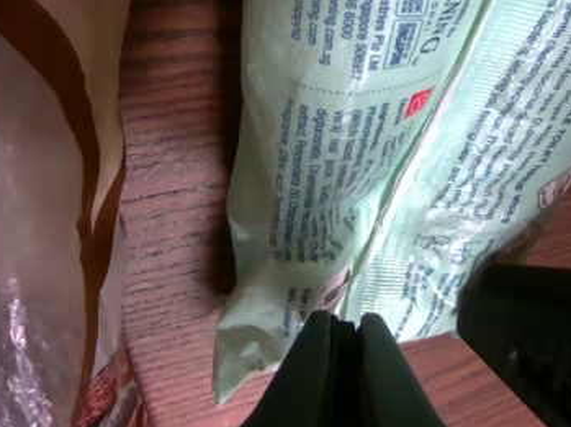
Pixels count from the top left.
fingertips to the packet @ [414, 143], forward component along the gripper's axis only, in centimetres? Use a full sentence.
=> The packet @ [414, 143] lies ahead of the gripper tips, along the gripper axis, by 1.4 cm.
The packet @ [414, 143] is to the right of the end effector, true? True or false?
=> True
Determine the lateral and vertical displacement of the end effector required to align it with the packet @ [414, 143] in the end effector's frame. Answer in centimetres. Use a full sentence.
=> In the gripper's own frame, pointing the fingers straight at the packet @ [414, 143] calls for a shift of 1.3 cm right and 3.2 cm up.
